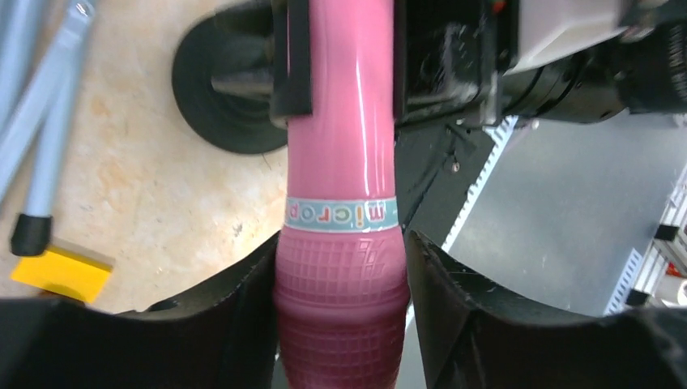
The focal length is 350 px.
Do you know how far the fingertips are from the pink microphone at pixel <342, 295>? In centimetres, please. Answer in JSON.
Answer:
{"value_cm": 4.8}
